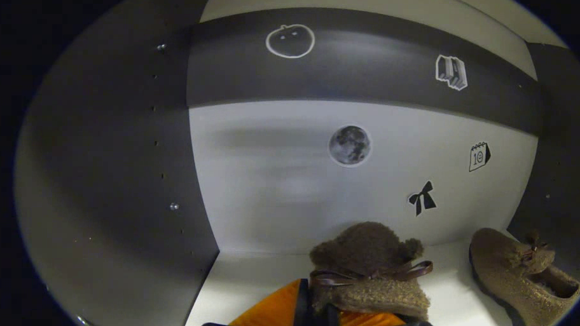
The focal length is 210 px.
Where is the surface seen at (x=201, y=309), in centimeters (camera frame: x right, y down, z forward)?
(-10.6, 17.2, 15.0)

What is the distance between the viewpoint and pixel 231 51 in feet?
0.560

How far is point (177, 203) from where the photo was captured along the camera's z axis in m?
0.179

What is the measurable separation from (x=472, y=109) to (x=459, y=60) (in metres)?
0.068

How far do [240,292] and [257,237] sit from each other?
0.277 feet

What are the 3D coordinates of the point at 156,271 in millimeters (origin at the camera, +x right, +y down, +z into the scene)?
(-120, 98, 123)

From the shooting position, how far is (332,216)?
22.0 centimetres

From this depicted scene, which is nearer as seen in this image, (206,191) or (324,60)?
(324,60)

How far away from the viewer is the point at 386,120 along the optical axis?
0.579 feet

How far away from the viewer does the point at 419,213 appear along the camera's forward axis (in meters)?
0.206

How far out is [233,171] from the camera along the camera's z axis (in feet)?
0.708

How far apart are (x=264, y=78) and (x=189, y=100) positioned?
86 mm

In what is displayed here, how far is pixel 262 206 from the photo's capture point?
22.7cm

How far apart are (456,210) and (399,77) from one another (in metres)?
0.208

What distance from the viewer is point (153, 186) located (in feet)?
0.477

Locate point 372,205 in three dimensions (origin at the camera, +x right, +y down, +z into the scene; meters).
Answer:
(0.093, 0.053, 0.210)

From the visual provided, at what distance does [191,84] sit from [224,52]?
0.051m

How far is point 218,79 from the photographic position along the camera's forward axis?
0.183 m

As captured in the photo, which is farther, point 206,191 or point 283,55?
point 206,191

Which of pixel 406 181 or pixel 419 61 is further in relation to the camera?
pixel 406 181

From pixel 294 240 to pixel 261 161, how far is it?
0.121 meters
